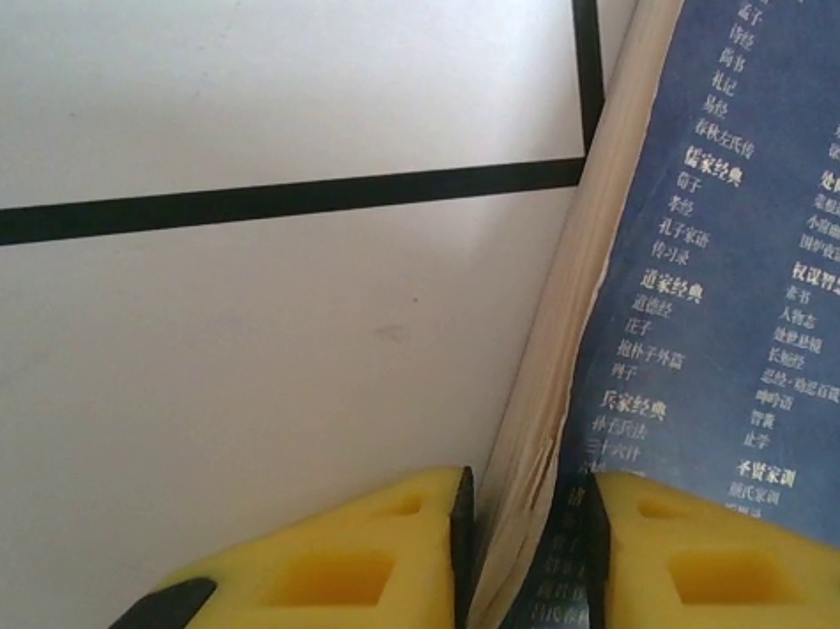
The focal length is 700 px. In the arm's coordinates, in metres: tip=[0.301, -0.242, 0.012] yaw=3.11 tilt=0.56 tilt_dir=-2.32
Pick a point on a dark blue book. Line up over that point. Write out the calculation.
Dark blue book: pixel (826, 265)
Spot straight below the gripper: (532, 506)
Offset right in the image ~ 0.043 m
Offset up in the image ~ 0.032 m
Image right, in the arm's axes = (cos(yaw), sin(yaw)) = (cos(3.11), sin(3.11)) = (-1.000, 0.032)
Image up, in the arm's axes = (-sin(yaw), cos(yaw)) = (-0.032, -1.000)
Move = offset right * image right + offset up * image up = 0.043 * (-1.000, 0.032) + 0.032 * (-0.032, -1.000) = (-0.044, -0.031) m
New position = tip + move = (0.301, -0.242) + (-0.044, -0.031) = (0.257, -0.273) m
Distance to move = sqrt((-0.044)**2 + (-0.031)**2) = 0.054 m
Lined up before the move (within 0.02 m)? 0.054 >= 0.02, so no
